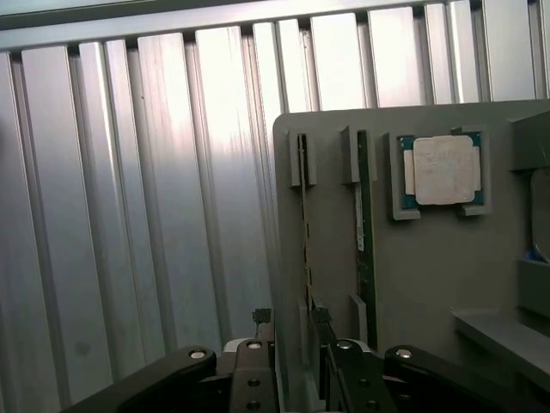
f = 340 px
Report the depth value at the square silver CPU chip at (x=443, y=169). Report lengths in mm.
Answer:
~214 mm.
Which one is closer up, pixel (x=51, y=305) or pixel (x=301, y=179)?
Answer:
Pixel (x=301, y=179).
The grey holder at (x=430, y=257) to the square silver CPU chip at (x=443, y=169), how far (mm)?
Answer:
~60 mm.
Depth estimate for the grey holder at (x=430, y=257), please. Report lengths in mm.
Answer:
~229 mm.
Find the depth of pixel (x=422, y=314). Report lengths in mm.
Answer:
~230 mm.
